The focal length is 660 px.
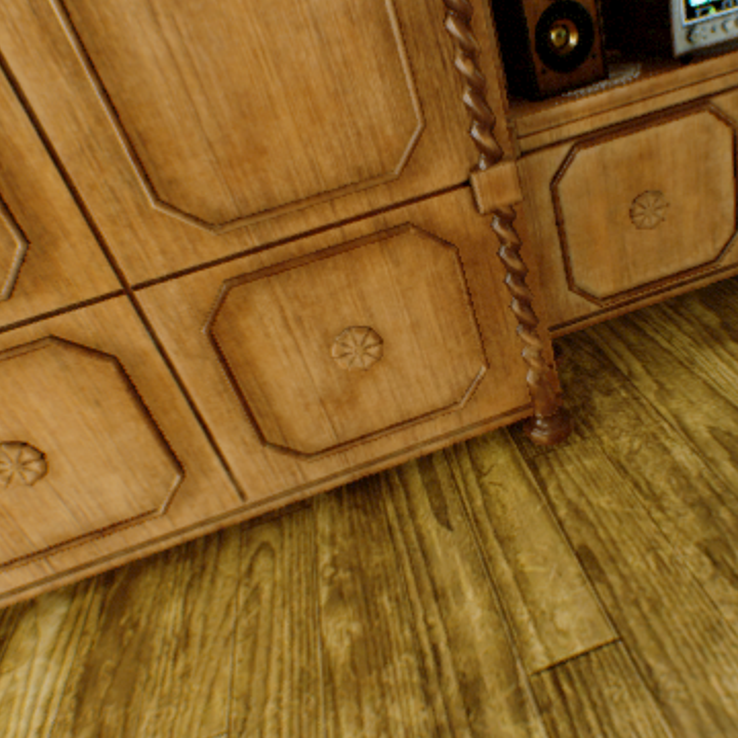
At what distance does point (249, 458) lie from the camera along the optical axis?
1359mm

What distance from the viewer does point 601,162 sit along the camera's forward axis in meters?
1.40

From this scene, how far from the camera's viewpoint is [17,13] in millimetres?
956

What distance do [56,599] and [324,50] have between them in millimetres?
1233

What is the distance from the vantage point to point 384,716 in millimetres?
1032

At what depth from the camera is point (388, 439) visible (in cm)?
138

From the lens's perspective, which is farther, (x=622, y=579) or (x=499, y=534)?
(x=499, y=534)

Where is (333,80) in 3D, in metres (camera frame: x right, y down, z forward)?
(-0.05, -0.46, 1.03)

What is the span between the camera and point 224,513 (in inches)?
55.8

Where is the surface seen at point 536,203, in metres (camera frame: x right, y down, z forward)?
(0.38, -0.38, 1.43)

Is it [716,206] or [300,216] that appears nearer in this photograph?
[300,216]

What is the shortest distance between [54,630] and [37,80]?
1033 mm

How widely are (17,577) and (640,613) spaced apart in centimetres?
117

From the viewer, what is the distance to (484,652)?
1.05 m

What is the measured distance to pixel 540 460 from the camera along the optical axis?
1360 millimetres

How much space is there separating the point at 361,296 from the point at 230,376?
0.28 metres

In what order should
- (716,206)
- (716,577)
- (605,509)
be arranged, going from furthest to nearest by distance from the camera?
(716,206) > (605,509) > (716,577)

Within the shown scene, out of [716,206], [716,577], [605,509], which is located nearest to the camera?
[716,577]

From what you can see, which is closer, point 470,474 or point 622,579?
point 622,579

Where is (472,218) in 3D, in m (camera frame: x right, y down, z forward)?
(0.19, -0.28, 1.16)

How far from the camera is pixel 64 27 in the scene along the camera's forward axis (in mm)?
957

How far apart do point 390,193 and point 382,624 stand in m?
0.74

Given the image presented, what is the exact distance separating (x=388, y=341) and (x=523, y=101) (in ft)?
2.24
